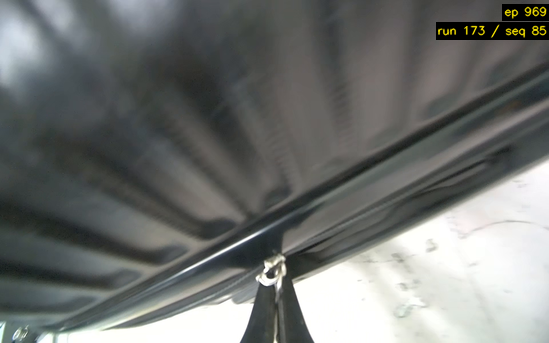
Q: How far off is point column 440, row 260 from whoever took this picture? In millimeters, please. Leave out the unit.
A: 150
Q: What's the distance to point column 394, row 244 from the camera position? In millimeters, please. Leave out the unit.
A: 165
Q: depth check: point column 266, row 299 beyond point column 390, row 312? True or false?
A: False.
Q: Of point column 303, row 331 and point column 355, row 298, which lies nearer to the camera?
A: point column 303, row 331
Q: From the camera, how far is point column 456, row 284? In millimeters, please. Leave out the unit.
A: 140
